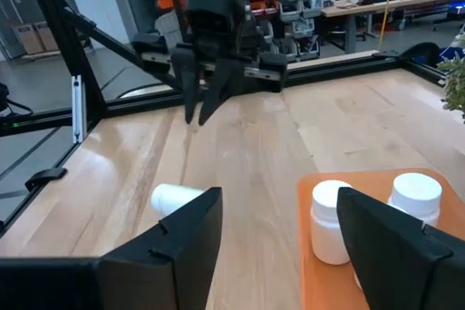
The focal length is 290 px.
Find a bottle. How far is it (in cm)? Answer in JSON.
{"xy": [328, 247], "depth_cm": 25.4}
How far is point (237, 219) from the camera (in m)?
0.34
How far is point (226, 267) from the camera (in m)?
0.28
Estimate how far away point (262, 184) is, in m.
0.39
